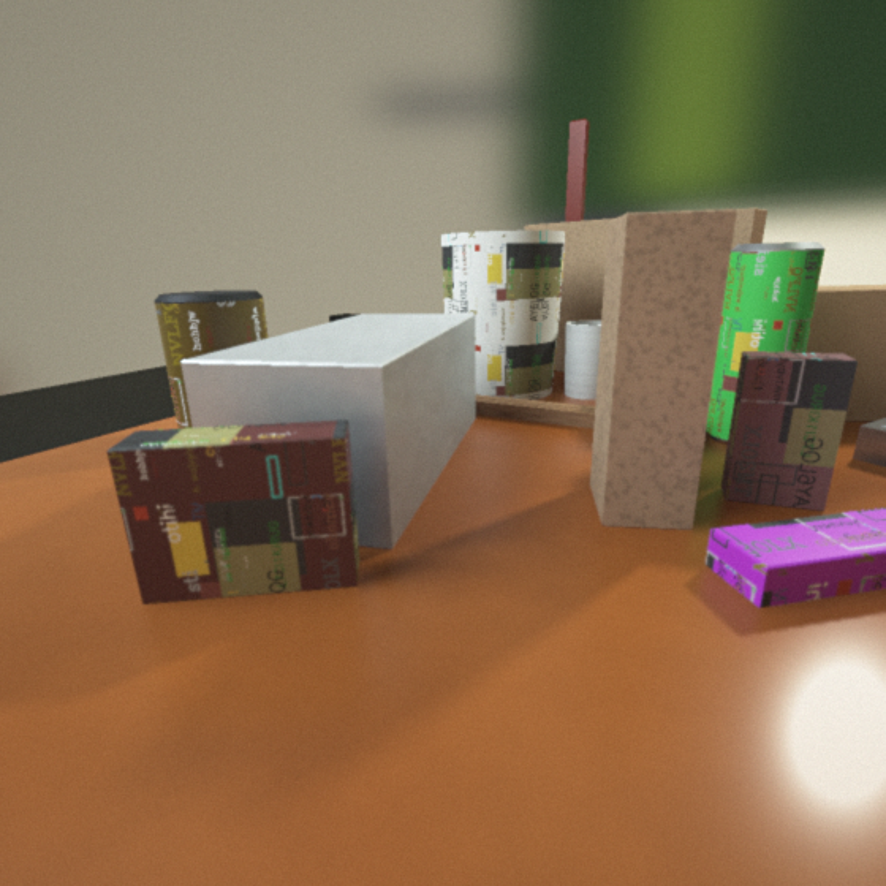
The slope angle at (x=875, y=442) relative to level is 90 degrees.
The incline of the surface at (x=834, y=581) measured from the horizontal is 90 degrees.
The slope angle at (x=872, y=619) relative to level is 0 degrees.
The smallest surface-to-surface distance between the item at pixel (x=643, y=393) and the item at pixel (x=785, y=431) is 0.03 m.
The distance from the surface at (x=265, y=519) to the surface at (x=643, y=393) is 0.17 m.
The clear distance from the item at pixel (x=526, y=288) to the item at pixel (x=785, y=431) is 0.22 m.
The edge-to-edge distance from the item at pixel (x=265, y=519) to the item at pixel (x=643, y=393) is 0.12 m.
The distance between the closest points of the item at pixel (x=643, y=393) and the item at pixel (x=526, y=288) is 0.20 m.
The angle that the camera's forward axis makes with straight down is 71 degrees.
